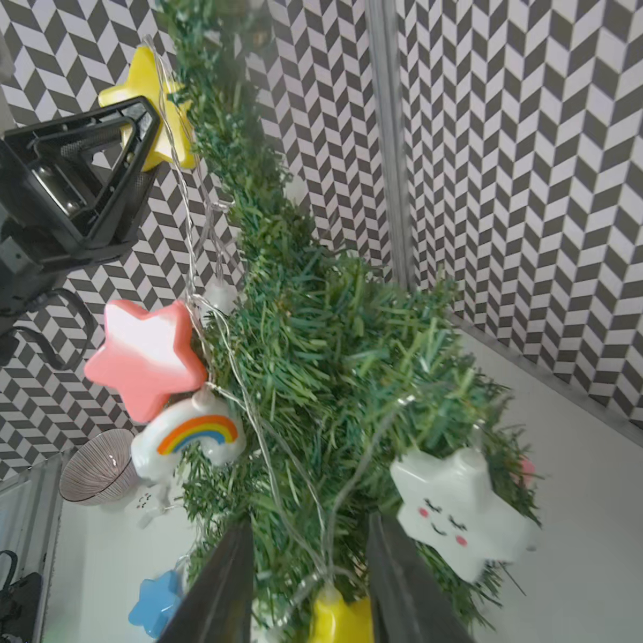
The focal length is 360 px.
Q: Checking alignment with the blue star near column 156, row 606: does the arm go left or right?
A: left
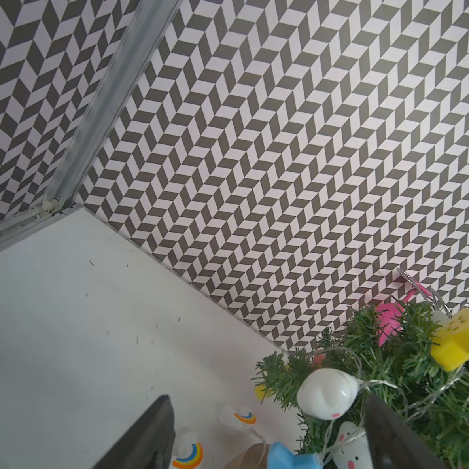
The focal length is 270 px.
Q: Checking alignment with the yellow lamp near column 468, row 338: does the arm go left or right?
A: right
